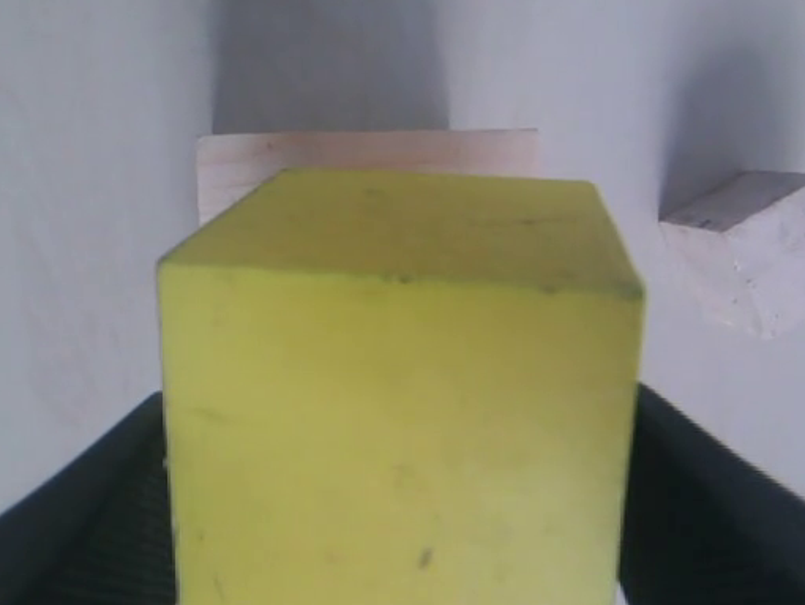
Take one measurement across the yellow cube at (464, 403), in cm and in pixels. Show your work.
Actual size ≈ 5.8 cm
Edge pixels: (164, 403), (635, 403)
Apparent size = 635 - 164 = 471 px
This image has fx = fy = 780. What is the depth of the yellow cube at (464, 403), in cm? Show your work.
Depth = focal length * actual size / apparent size = 780 * 5.8 / 471 = 9.6 cm
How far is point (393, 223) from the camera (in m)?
0.116
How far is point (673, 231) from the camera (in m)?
0.272
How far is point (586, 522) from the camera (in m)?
0.098
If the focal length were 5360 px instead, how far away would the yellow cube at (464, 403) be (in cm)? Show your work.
Depth = focal length * actual size / apparent size = 5360 * 5.8 / 471 = 66.0 cm
